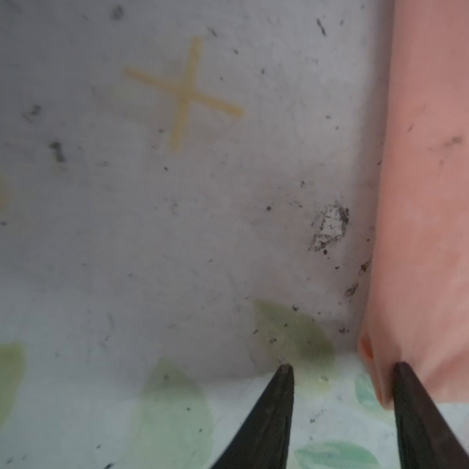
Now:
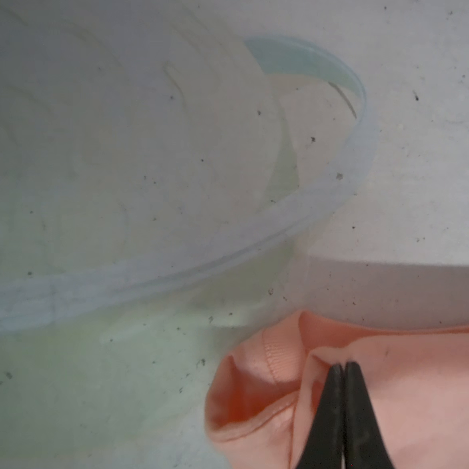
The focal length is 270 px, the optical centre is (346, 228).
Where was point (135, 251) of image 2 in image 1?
out of view
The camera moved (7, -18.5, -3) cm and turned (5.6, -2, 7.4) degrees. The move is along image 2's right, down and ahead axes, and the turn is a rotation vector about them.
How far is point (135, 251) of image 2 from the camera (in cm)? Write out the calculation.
Match in image 1: out of view, so can't triangulate
Depth ≈ 11.4 cm
